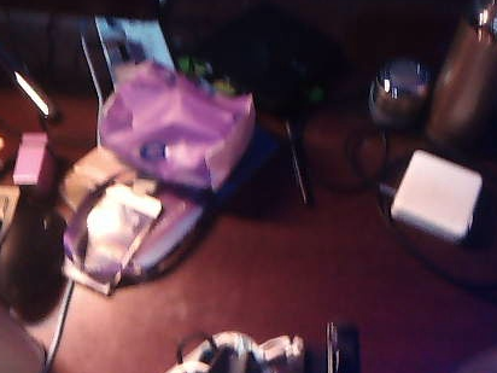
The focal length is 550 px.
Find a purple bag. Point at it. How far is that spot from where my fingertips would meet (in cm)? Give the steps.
Where the fingertips would meet: pixel (236, 359), depth ≈ 9.5 cm
Purple bag: pixel (179, 132), depth ≈ 54.5 cm
Ahead = object depth - fingertip depth = 54.5 - 9.5 = 45.0 cm
Right of the fingertips ≈ -10.1 cm
Down from the fingertips ≈ -4.6 cm
Distance = √(ahead² + right² + down²) = √(45.0² + (-10.1)² + (-4.6)²) = 46.3 cm
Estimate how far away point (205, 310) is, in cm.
53.3
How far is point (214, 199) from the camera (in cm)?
59.4
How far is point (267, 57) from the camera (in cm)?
68.1
